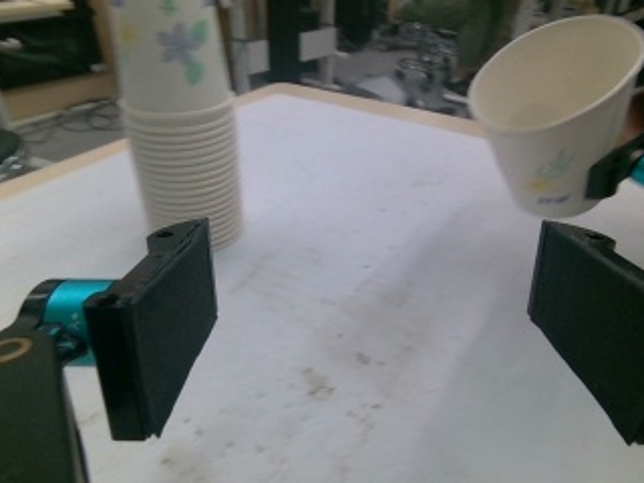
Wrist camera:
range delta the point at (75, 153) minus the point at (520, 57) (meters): 1.714
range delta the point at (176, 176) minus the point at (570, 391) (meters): 0.057
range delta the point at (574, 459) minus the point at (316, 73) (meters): -2.650
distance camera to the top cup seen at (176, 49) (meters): 0.248
